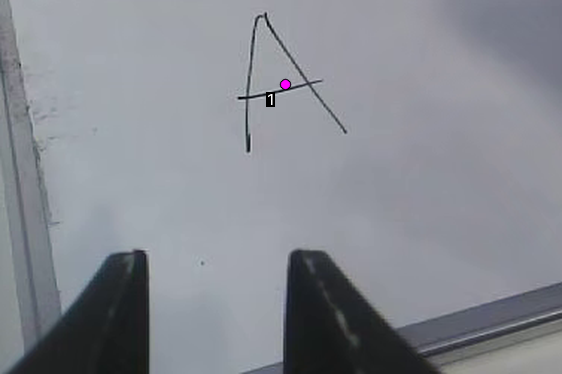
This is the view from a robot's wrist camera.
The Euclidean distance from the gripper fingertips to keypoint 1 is 30.4 centimetres.
